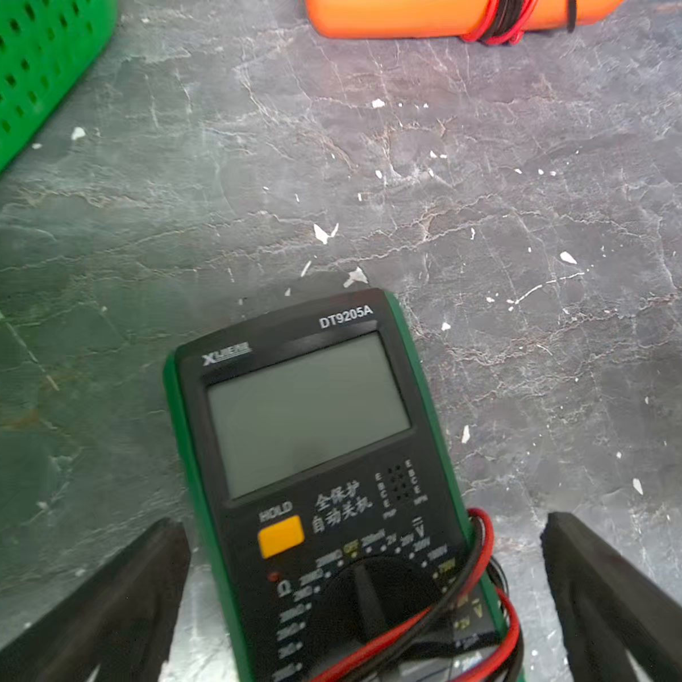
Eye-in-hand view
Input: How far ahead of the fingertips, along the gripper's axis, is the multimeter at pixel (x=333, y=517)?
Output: 14 mm.
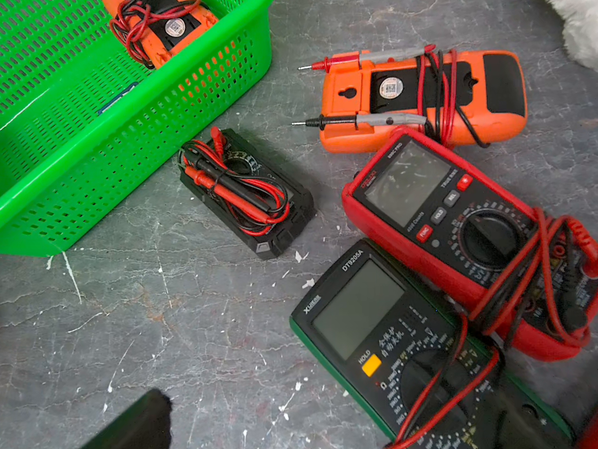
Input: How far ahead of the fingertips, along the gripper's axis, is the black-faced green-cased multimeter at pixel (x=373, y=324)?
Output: 105 mm.
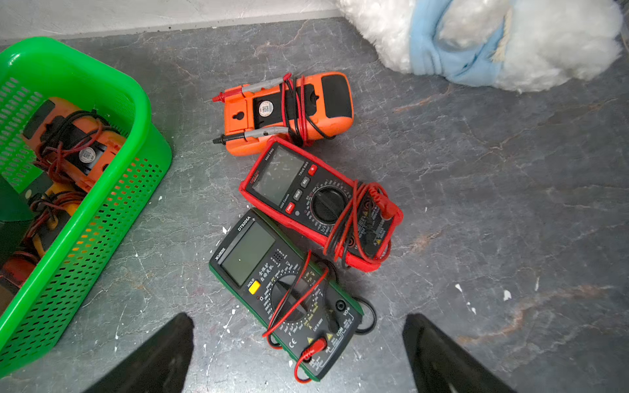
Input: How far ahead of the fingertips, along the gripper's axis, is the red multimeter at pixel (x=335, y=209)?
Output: 132 mm.
